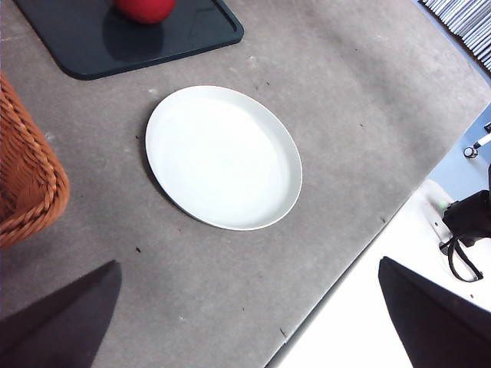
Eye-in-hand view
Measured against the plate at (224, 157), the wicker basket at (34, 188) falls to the left in the image.
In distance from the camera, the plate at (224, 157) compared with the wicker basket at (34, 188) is farther.
